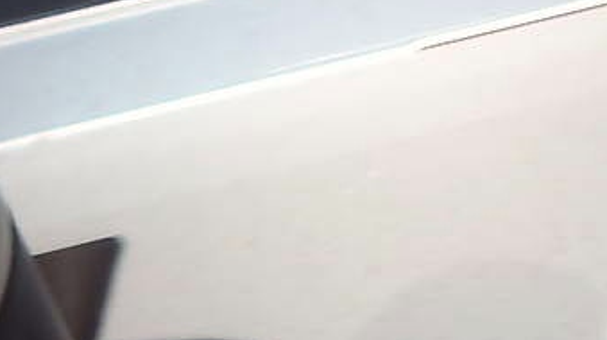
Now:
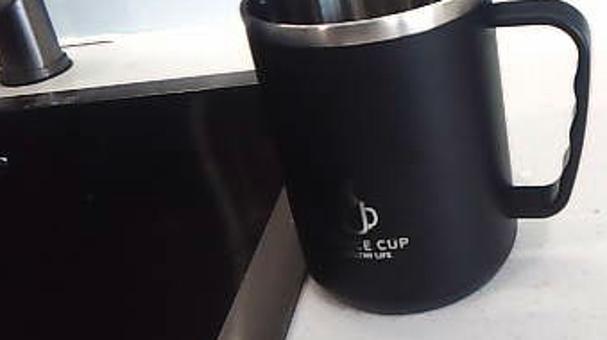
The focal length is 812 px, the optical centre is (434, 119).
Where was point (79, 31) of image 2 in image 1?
out of view
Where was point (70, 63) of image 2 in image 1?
out of view
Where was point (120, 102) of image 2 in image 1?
out of view
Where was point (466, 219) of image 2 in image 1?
out of view
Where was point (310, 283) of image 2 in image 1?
out of view
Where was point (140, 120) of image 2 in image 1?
out of view
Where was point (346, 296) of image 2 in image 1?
out of view
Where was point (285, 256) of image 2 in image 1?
out of view
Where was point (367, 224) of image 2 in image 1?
out of view
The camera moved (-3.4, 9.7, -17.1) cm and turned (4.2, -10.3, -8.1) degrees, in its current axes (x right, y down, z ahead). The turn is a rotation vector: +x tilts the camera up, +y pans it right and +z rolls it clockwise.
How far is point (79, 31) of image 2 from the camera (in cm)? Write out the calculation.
Same point in image 1: out of view, so can't triangulate
Estimated depth ~ 63.2 cm
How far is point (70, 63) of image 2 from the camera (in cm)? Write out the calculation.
Same point in image 1: out of view, so can't triangulate
Estimated depth ~ 58.3 cm
